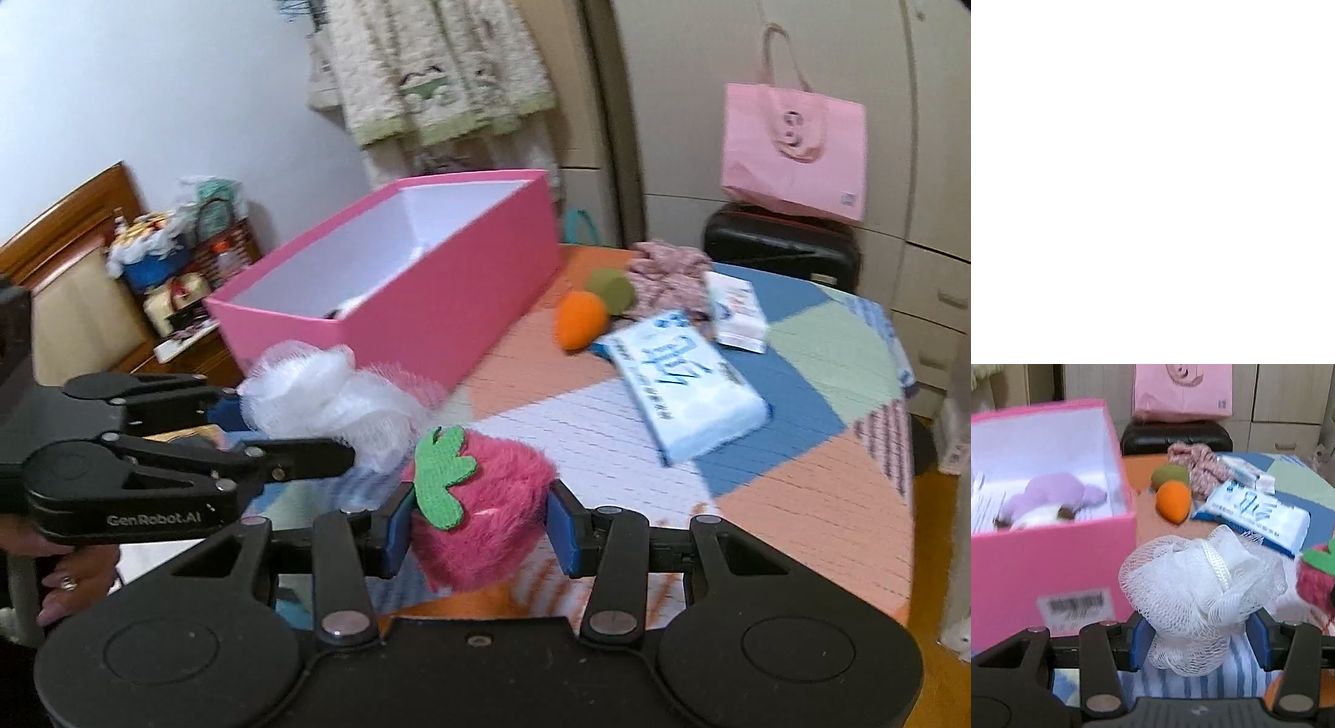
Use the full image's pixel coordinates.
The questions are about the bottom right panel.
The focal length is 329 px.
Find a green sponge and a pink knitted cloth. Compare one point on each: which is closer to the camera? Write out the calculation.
Green sponge: pixel (1170, 476), depth ≈ 40.0 cm
Pink knitted cloth: pixel (1197, 463), depth ≈ 45.6 cm
Depths: 40.0 < 45.6
Closer to the camera: green sponge
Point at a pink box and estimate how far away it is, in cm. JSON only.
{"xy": [987, 577], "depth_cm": 16.6}
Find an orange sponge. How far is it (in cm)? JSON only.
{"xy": [1173, 501], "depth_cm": 36.3}
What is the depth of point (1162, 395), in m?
0.969
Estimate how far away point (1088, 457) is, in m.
0.428
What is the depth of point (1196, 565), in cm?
13.8
